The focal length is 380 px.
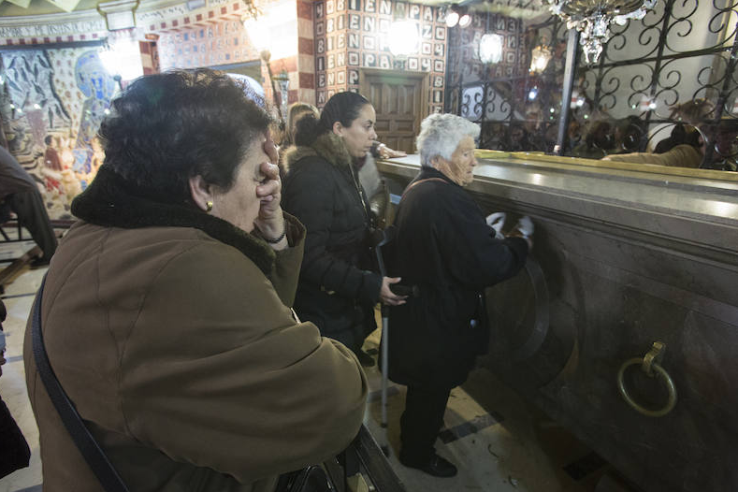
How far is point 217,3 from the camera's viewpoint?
22.0 ft

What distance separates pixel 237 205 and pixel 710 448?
1.88m

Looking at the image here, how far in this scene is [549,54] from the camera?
586 cm

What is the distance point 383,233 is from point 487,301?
0.98 meters

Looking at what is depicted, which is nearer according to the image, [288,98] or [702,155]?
[702,155]

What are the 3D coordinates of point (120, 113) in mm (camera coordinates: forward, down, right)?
(821, -281, -529)

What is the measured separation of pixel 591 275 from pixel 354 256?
1284 millimetres

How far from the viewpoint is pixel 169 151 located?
2.64 feet

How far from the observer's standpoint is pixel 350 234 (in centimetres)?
228

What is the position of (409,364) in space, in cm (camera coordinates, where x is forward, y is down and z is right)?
(215, 67, 23)

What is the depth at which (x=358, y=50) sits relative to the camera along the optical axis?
5.81 m

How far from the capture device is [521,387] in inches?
96.1

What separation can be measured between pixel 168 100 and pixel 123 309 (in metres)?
0.44

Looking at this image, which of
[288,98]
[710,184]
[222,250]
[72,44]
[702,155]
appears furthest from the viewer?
[72,44]

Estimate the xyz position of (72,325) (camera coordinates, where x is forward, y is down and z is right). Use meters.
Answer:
(0.73, 0.15, -0.57)

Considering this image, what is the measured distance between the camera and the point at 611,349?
1772mm

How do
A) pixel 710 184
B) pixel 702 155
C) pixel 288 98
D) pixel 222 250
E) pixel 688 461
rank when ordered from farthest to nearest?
1. pixel 288 98
2. pixel 702 155
3. pixel 710 184
4. pixel 688 461
5. pixel 222 250

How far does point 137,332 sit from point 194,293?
4.6 inches

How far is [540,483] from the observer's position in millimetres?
2283

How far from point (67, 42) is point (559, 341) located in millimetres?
10821

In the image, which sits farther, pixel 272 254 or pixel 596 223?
pixel 596 223

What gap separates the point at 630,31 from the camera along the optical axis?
650 centimetres

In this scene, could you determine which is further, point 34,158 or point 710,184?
point 34,158
